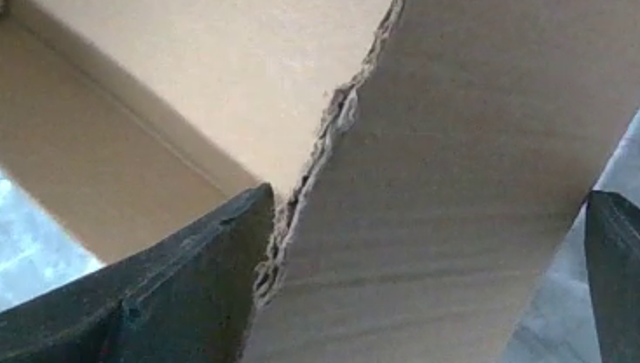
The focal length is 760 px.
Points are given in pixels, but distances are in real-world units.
How much distance lies between the point at column 98, row 194 and the point at column 115, row 344, point to point?
=> around 187 millimeters
Judging from the image, how far is the point at column 157, row 13 from the point at column 159, row 178?
=> around 60 millimeters
Guess how far the point at column 115, row 344 is from the lens.
=> around 88 millimeters
Are the camera and the point at column 227, row 21 more than 600 millimeters apart? (yes/no)
=> no
How far is the point at column 98, row 194 from me, looking through this camera?
=> around 268 millimeters
Taking depth into account, what's the distance between the point at column 227, row 21 and the point at column 129, row 60?
=> around 53 millimeters
I want to know how far the point at column 157, row 13 is from the camera.
=> around 283 millimeters
Could you estimate how far the point at column 129, row 60 is from the camera?
=> around 298 millimeters
